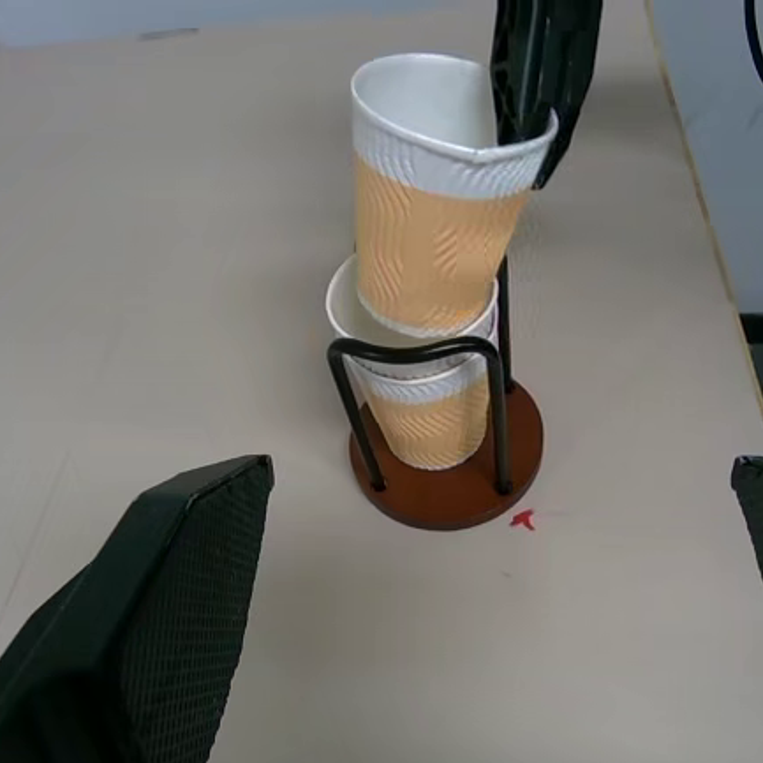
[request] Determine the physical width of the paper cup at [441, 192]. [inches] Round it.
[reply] 2 inches
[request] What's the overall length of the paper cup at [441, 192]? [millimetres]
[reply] 97 millimetres
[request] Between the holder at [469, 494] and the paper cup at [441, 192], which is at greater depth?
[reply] The holder
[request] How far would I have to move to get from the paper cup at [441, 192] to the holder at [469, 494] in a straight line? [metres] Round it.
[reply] 0.17 metres
